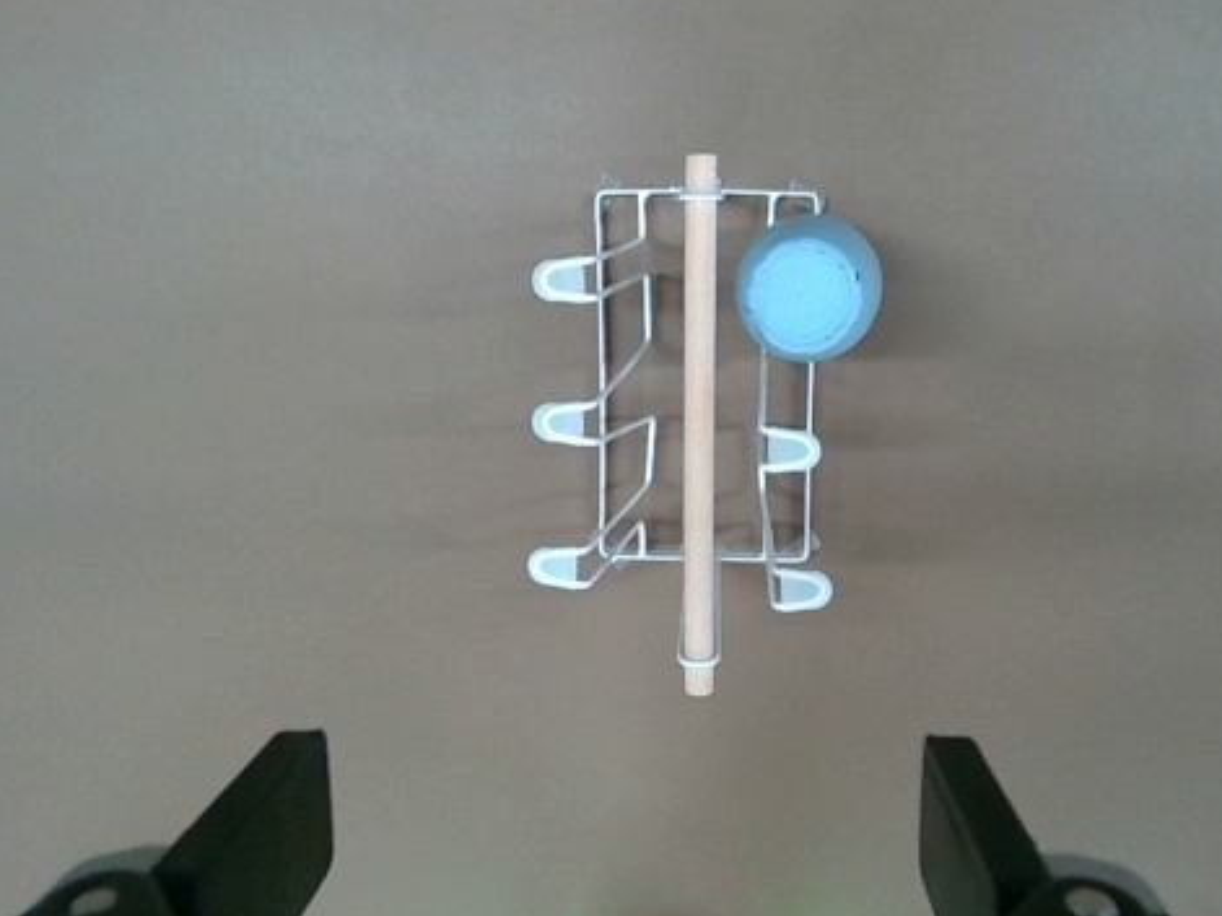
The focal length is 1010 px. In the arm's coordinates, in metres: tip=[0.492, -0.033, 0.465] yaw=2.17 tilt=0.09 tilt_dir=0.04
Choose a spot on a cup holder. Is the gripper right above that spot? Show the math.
Cup holder: at (699, 434)
Where the gripper would land: (697, 443)
Gap right in the picture ~ 0.001 m
Gap up in the picture ~ 0.004 m
Picture right, in the arm's axes = (cos(yaw), sin(yaw)) = (cos(2.17), sin(2.17)) = (-0.564, 0.826)
Picture up, in the arm's axes = (-sin(yaw), cos(yaw)) = (-0.826, -0.564)
Move = gap right * picture right + gap up * picture up = 0.001 * (-0.564, 0.826) + 0.004 * (-0.826, -0.564) = (-0.004, -0.001) m
New position = tip + move = (0.492, -0.033) + (-0.004, -0.001) = (0.488, -0.034) m
Distance to move = sqrt((-0.004)**2 + (-0.001)**2) = 0.004 m
Lined up (within 0.02 m)? 0.004 < 0.02, so yes
